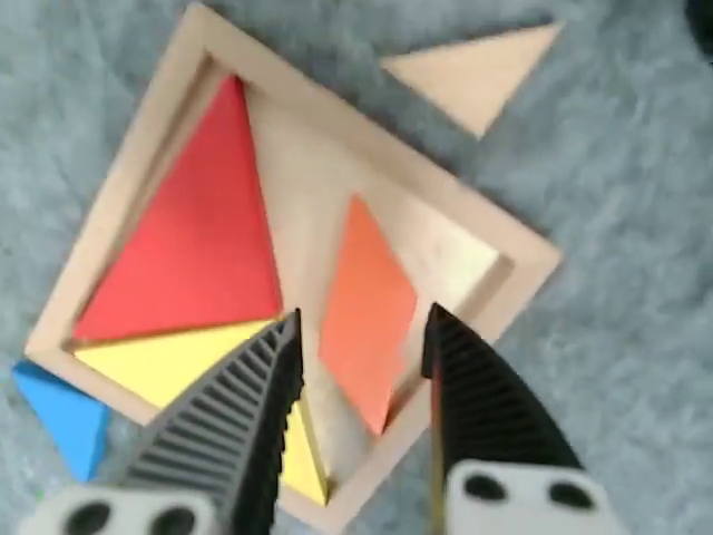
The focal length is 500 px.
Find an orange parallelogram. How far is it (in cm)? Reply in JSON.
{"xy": [368, 307], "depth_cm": 15.0}
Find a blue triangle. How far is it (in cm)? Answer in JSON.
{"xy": [67, 414], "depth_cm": 16.4}
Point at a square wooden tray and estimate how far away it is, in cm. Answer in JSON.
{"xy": [335, 117], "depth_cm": 13.0}
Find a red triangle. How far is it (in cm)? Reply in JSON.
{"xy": [191, 234], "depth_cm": 14.3}
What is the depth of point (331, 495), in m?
0.169
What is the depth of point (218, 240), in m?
0.143
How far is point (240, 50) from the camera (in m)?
0.125
